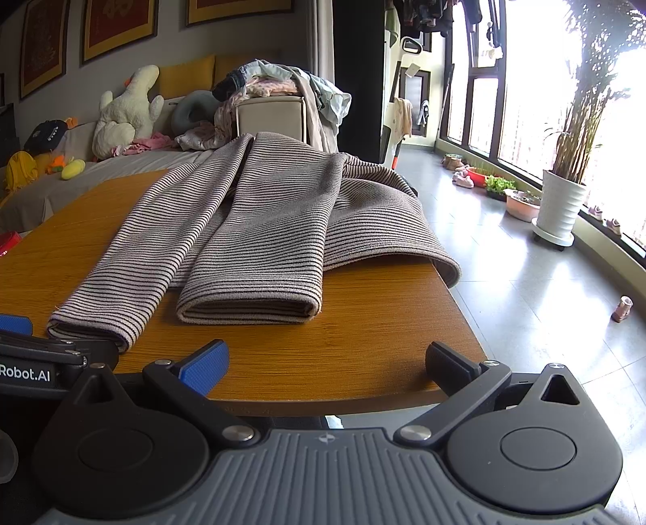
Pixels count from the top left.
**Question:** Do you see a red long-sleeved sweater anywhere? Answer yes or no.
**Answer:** No

**Question:** Please report the distance between the lens and pixel (458, 206).
**Answer:** Estimated at 1.90 m.

**Question:** which is nearer, pixel (298, 399) or pixel (189, 140)
**Answer:** Pixel (298, 399).

**Question:** Camera-to-potted plant at (561, 202) range? Not visible? Then just say "null".
**Answer:** 1.30 m from the camera.

**Question:** Estimate how far from the lens the beige box is. Not visible? Then just say "null".
**Answer:** That's 0.92 m.

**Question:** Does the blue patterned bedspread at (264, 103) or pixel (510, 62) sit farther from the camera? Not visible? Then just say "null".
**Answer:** null

